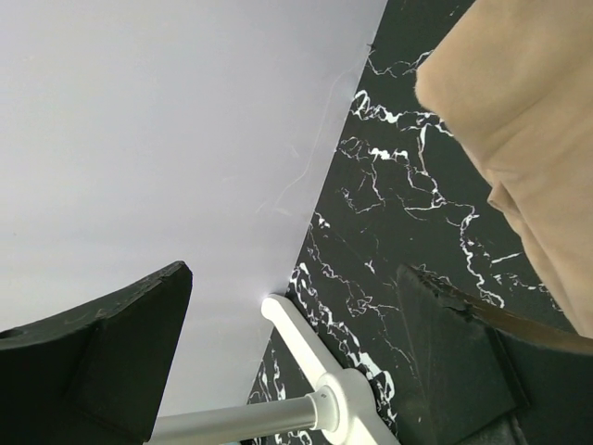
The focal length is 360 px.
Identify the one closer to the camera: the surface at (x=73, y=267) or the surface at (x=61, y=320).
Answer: surface at (x=61, y=320)
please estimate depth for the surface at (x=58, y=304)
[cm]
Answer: 36.5
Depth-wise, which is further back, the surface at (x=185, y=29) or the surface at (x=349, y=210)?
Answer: surface at (x=349, y=210)
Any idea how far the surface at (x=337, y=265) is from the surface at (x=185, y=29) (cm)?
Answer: 25.8
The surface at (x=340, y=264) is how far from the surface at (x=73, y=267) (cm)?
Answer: 26.6
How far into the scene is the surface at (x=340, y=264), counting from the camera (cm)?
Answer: 36.8
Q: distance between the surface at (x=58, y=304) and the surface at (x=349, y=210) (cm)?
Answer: 31.2
